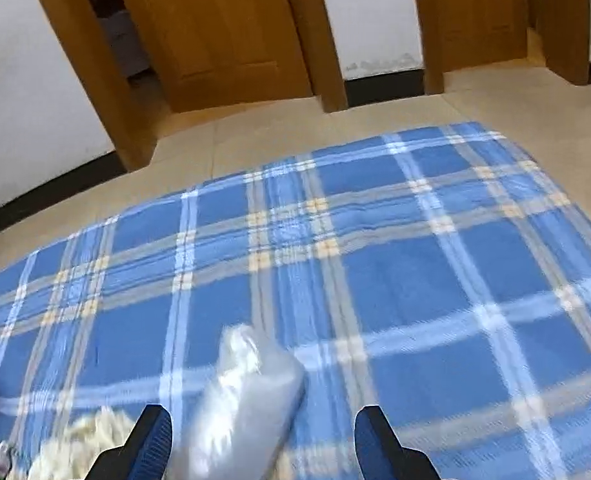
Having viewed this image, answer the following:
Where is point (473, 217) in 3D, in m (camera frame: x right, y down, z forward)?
(0.101, -0.016, 0.211)

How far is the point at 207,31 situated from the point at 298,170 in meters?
1.696

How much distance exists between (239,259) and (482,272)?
0.130 meters

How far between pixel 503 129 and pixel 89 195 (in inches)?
67.89

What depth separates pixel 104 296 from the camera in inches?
8.95

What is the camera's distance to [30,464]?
0.147 metres

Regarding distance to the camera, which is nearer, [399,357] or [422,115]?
[399,357]

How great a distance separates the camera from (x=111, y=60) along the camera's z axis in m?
1.468

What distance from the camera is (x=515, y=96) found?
1.505m

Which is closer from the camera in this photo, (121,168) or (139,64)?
(121,168)

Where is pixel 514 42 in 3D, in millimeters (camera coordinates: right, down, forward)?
(1194, -1135, 1759)

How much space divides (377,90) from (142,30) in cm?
115.7

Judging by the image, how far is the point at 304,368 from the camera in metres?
0.163

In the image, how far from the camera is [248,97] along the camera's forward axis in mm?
1848

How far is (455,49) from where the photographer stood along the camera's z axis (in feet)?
5.648

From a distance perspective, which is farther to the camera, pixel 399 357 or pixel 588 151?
pixel 588 151

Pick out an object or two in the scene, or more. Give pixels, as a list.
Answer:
- clear plastic bag (240,430)

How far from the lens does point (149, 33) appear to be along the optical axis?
5.574 ft
